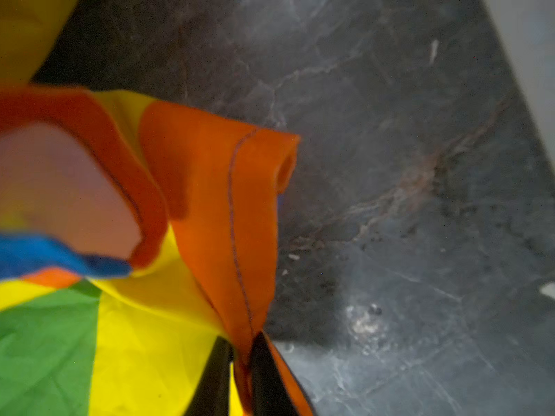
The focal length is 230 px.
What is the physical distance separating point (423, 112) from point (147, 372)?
145mm

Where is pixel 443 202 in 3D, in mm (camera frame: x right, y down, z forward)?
(54, -2, 87)

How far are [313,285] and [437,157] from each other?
5.9cm

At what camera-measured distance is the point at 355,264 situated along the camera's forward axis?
9.2 centimetres

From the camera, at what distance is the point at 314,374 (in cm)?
10.1

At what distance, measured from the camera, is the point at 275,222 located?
3.36 inches

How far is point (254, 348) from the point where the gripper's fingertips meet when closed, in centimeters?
1.3

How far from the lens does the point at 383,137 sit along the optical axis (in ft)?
0.275

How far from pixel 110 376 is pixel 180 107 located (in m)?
0.117

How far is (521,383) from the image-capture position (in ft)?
0.315

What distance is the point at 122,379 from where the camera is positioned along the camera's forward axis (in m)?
0.099

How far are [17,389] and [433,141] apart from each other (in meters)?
0.207

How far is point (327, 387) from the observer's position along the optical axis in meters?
0.102

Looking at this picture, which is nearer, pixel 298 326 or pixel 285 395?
pixel 285 395

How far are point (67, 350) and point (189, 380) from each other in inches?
2.33

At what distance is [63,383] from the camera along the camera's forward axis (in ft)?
0.323

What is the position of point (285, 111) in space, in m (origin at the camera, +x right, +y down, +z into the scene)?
(0.002, -0.032, 0.084)

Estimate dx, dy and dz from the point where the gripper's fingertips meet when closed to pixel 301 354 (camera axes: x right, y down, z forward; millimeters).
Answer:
(24, 7, 6)

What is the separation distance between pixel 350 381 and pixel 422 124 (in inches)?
3.72

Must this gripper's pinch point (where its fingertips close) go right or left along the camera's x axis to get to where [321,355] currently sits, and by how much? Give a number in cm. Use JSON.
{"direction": "right", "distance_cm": 3.2}

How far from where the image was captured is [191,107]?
0.280ft

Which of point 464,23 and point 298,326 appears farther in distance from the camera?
point 298,326

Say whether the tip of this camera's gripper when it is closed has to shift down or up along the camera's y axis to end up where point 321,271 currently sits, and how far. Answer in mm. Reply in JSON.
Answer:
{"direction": "up", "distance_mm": 27}

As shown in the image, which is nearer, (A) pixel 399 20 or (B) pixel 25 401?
(A) pixel 399 20

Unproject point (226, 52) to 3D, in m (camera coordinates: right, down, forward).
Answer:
(-0.019, -0.052, 0.081)
